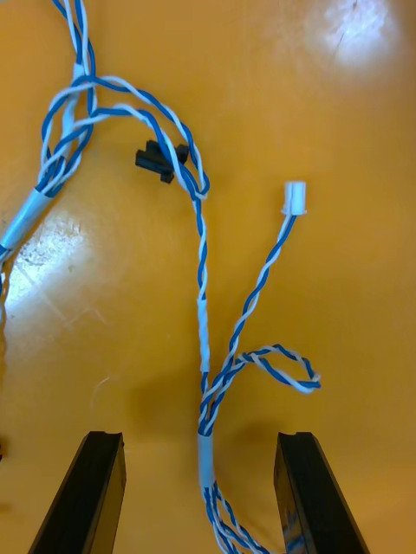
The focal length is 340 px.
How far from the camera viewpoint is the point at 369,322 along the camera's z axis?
3.93 inches

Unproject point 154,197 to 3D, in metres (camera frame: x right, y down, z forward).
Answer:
(-0.012, -0.022, 0.093)

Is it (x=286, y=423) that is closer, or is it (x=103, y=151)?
(x=103, y=151)

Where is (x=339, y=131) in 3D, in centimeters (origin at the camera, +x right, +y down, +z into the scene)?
(3.5, -3.7, 8.6)

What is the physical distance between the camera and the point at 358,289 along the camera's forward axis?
97mm

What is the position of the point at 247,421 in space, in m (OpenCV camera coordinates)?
(0.015, 0.047, 0.111)

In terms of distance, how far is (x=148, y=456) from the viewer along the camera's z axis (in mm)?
117

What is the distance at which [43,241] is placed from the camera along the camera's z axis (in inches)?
3.86

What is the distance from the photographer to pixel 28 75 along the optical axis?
86 millimetres

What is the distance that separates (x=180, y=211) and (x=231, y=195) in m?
0.015

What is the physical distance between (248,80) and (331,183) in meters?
0.034

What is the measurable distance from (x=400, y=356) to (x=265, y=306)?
1.73 inches

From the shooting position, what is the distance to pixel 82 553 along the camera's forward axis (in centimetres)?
6.8

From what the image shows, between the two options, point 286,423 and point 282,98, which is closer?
point 282,98

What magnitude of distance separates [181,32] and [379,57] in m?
0.048

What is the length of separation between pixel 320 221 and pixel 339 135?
22 mm

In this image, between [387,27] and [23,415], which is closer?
[387,27]

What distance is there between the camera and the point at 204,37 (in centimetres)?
8.2

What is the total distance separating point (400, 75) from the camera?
8.2 cm

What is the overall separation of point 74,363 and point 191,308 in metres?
0.042

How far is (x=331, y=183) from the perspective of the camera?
0.295 feet
